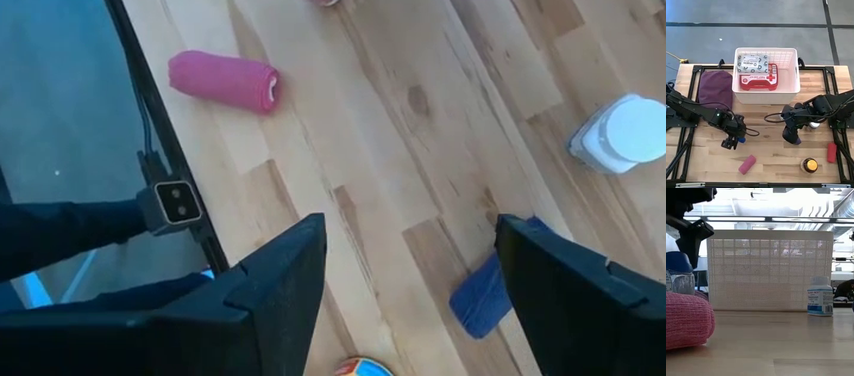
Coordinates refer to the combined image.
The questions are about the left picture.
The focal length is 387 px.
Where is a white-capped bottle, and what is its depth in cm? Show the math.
Location: (627, 135)
Edges: (607, 105), (637, 165)
Size in pixels = sqrt((637 - 607)^2 + (165 - 105)^2) = 67 px
Physical size: about 4.3 cm
Depth = focal length * physical size / size in pixels = 387 * 4.3 / 67 = 24.8 cm
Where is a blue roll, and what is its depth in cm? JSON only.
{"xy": [479, 296], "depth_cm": 30.6}
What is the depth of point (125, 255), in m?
1.475
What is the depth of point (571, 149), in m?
0.312
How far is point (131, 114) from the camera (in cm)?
150.4
